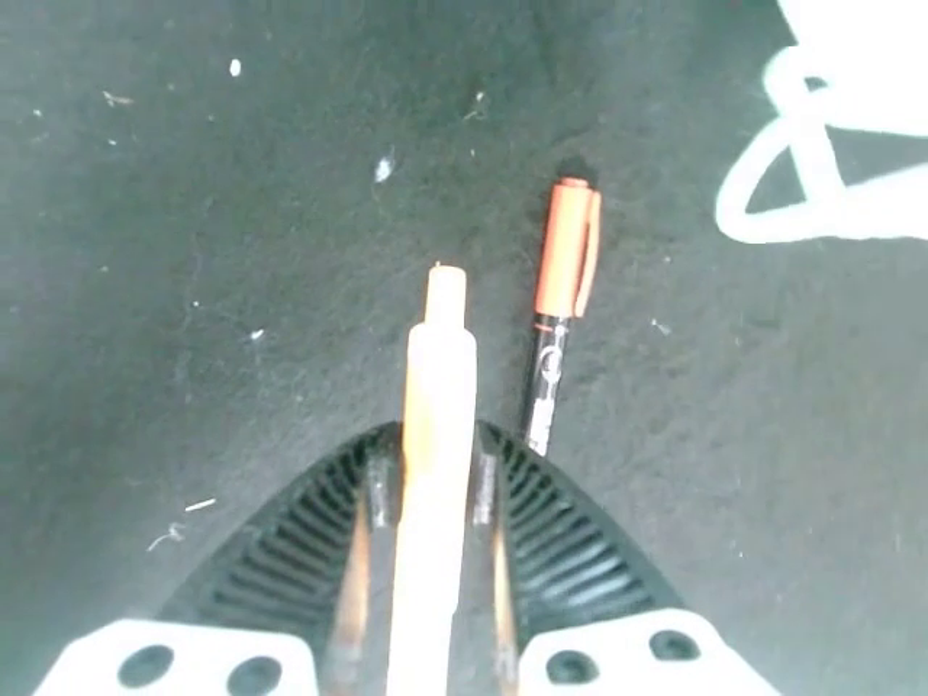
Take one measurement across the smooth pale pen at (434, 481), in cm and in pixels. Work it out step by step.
True size ≈ 1.3 cm
Opposite edges: (402, 479), (467, 483)
Size in the image = √((467 − 402)² + (483 − 479)²) = 65 px
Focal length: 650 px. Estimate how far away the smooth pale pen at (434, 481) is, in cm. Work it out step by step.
Distance from the camera = focal length × true size ÷ size in the image = 650 × 1.3 ÷ 65 = 13.0 cm
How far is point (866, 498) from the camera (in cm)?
26.7
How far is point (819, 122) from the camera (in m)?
0.225
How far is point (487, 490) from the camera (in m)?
0.121
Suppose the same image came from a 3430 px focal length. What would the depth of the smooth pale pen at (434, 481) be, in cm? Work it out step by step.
Distance from the camera = focal length × true size ÷ size in the image = 3430 × 1.3 ÷ 65 = 68.6 cm
